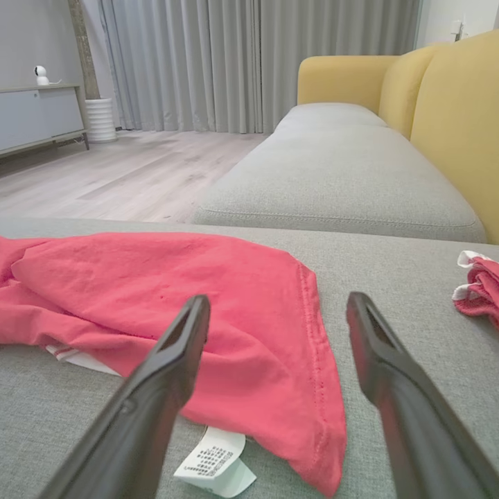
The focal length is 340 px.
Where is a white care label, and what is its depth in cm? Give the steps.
Position in the image: (213, 468)
Opposite edges: (193, 449), (254, 474)
Size in pixels = √((254 − 193)² + (474 − 449)²) = 66 px
Real size ≈ 3.5 cm
Depth = focal length × real size ÷ size in pixels = 340 × 3.5 ÷ 66 = 18.0 cm
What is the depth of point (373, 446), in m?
0.18
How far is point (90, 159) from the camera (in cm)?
253.9
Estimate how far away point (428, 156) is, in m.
1.12
